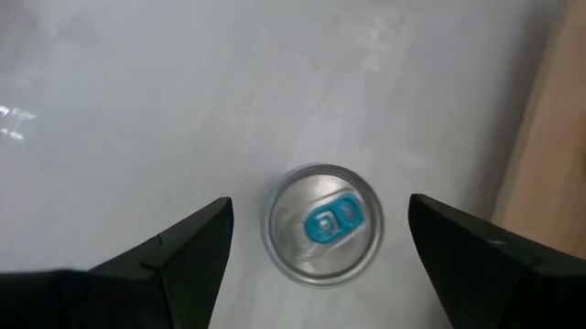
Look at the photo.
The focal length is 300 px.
real distance the spot at (254, 272) to the spot at (247, 274) (centimetres)	0.6
depth to the spot at (263, 18) (centimetres)	27.3
distance from the spot at (82, 86) to the spot at (285, 38) (centimetres)	18.0
the spot at (82, 86) depth estimate (centimetres)	25.1
